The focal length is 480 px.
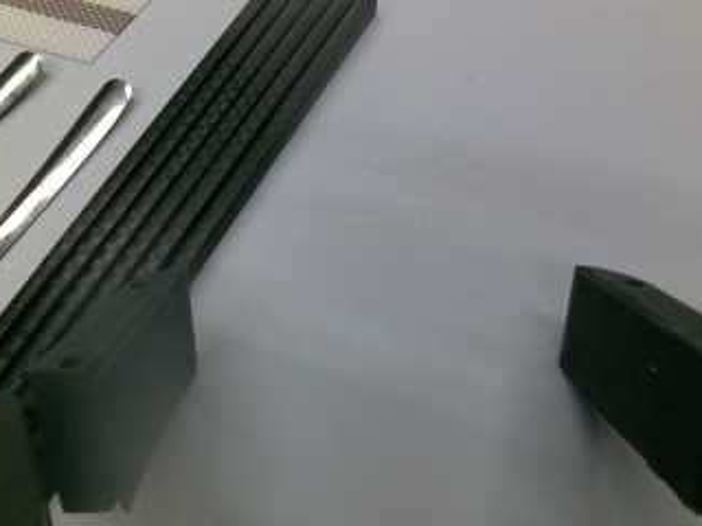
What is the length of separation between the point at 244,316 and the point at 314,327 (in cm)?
1.6

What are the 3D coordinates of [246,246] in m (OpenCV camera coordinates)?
(-0.025, -0.004, 0.115)

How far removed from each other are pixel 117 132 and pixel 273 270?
0.211 feet

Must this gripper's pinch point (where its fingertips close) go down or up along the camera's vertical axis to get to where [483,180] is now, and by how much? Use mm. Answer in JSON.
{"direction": "up", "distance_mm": 28}

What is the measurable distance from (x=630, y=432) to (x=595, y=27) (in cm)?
13.6

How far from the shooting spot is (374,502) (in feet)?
0.294

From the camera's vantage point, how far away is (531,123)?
0.135m

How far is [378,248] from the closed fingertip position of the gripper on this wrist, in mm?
10

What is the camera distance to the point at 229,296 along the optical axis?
10.9cm

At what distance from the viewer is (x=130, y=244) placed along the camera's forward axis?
0.109 meters

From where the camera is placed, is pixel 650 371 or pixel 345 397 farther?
pixel 345 397

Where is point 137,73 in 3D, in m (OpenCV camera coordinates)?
(-0.066, -0.058, 0.143)

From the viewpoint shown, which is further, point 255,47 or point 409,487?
point 255,47

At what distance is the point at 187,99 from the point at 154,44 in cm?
3.5

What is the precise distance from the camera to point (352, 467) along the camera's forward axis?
9.2cm

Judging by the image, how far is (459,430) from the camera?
0.096 meters

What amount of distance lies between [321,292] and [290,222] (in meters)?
0.021

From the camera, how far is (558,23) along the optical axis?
157 mm

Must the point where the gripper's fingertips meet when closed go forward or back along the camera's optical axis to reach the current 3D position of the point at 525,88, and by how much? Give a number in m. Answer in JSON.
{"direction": "forward", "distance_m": 0.030}

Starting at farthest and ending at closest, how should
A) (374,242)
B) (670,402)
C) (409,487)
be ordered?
(374,242) > (409,487) > (670,402)

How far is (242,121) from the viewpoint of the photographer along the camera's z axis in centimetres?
12.7

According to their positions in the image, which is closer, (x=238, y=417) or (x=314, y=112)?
(x=238, y=417)

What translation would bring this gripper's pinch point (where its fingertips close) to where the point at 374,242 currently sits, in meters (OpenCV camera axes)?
(0.001, -0.011, 0.004)

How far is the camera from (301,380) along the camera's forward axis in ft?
0.329

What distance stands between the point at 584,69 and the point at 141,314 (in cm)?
14.4

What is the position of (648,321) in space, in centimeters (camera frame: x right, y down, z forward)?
(4.3, 0.8, 7.0)

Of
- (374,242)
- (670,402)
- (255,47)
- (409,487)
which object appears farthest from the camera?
(255,47)
